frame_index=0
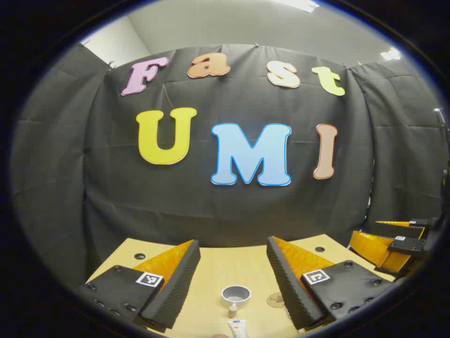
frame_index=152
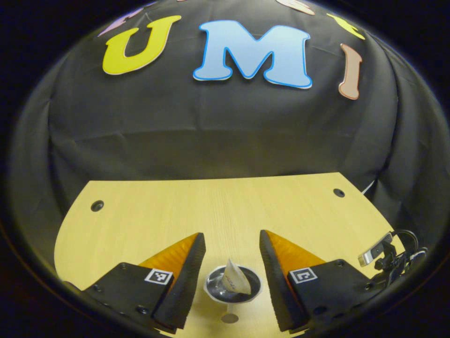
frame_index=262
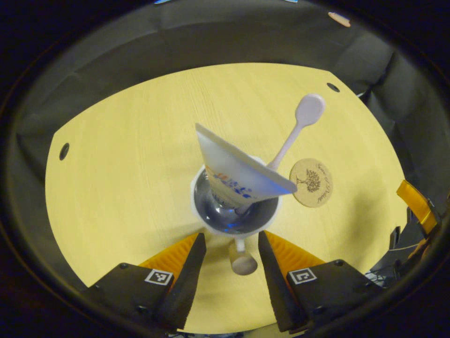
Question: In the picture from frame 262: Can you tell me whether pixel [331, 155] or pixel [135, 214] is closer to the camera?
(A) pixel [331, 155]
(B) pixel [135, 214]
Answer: B

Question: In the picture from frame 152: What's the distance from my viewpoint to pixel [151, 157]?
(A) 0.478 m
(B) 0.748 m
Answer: A

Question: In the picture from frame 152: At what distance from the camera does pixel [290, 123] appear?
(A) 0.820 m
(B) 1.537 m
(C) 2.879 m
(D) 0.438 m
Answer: D

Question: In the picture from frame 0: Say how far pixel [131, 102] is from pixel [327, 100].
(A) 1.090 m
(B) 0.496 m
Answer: A

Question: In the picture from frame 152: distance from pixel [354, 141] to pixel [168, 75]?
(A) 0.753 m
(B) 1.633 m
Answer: A

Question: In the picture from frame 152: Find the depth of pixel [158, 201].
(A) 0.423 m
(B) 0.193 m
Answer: A

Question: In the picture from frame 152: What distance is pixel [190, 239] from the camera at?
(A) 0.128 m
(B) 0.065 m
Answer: A

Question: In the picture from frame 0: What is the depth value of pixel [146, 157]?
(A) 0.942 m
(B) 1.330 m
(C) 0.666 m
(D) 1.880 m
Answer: C

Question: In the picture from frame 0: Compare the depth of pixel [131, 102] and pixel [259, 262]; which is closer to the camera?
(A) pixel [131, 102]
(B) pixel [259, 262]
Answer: B

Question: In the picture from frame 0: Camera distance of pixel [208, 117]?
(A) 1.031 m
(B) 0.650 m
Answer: B

